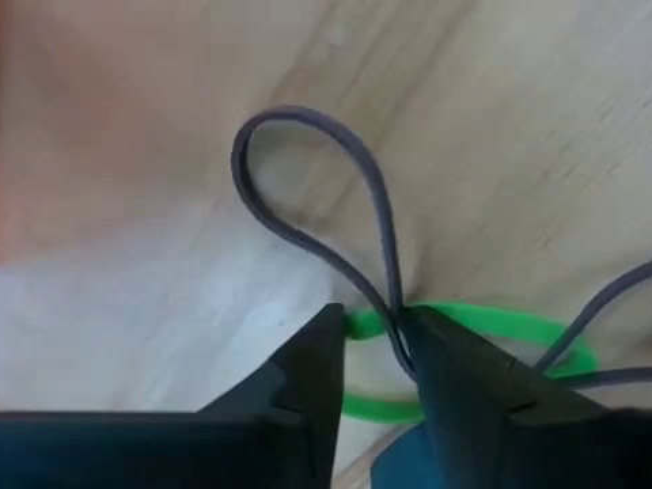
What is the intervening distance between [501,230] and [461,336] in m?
0.025

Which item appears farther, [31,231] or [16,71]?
[31,231]

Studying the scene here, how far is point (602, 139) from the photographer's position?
0.264ft

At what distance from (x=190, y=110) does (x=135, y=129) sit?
0.014 metres

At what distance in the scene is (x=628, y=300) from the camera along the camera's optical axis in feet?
0.317

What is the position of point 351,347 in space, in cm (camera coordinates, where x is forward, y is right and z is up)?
(11.5, 0.7, -2.7)

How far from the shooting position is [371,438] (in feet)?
0.431

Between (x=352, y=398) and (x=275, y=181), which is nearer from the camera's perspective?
(x=275, y=181)

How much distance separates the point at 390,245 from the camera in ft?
0.317

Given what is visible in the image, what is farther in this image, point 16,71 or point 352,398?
point 352,398

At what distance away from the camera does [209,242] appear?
10.5 centimetres

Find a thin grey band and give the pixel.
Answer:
(355, 232)

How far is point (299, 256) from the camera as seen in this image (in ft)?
0.337

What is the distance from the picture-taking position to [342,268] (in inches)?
3.97

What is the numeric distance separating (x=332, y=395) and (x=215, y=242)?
0.158 feet

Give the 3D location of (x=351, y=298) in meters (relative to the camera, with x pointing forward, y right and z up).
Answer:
(0.107, 0.006, -0.013)

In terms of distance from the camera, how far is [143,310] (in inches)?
4.67
